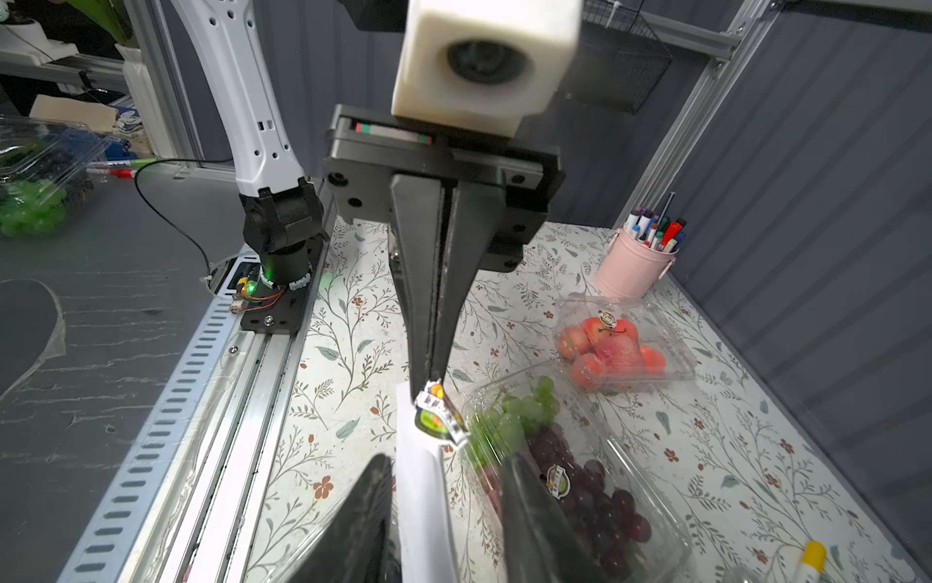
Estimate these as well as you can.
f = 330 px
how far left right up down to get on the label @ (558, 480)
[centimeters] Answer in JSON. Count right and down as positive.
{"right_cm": 8.7, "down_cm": 16.8}
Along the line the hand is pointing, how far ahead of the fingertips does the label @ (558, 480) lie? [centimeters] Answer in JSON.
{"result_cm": 11.4}
